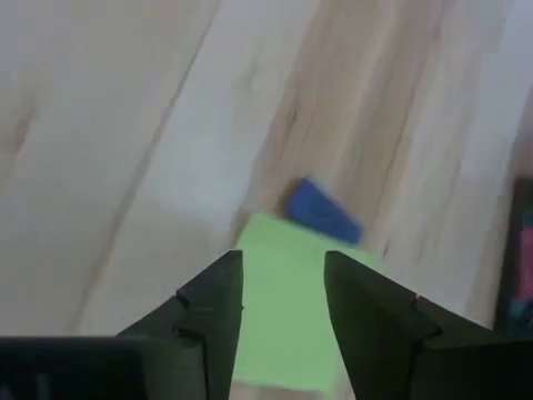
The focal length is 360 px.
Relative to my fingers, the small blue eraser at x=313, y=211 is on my right.
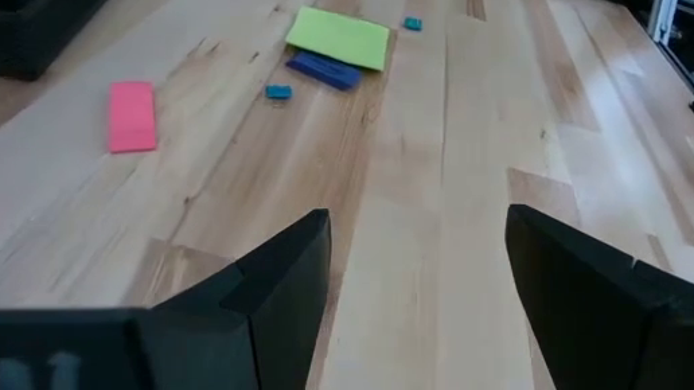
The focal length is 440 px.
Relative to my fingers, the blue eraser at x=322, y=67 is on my left.
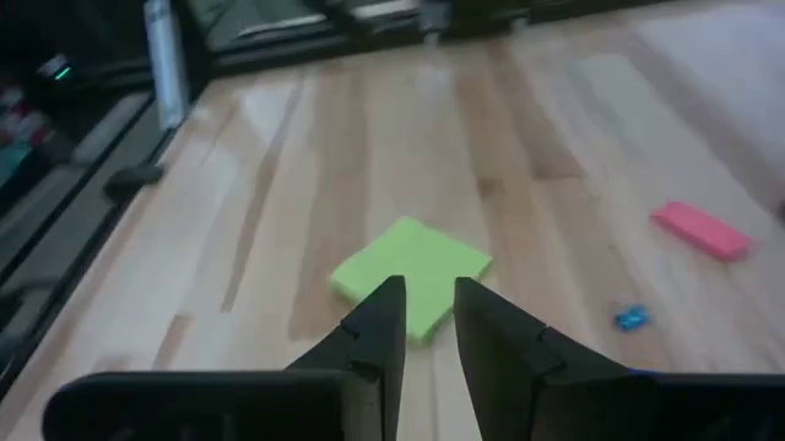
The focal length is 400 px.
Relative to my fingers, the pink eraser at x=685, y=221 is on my right.
